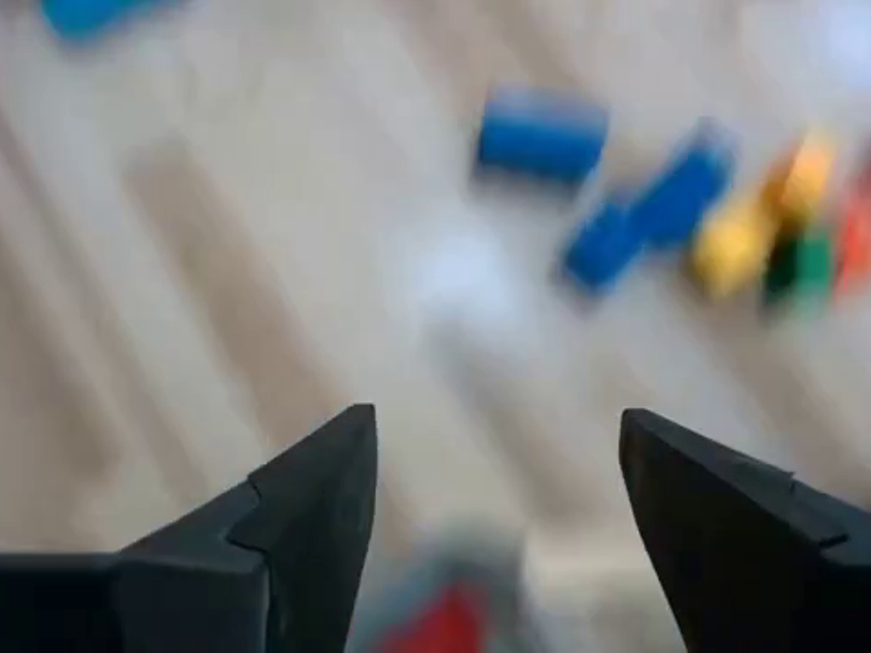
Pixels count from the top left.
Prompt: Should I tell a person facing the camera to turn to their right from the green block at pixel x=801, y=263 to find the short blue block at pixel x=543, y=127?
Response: yes

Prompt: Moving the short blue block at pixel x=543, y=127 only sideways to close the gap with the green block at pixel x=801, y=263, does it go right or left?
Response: right

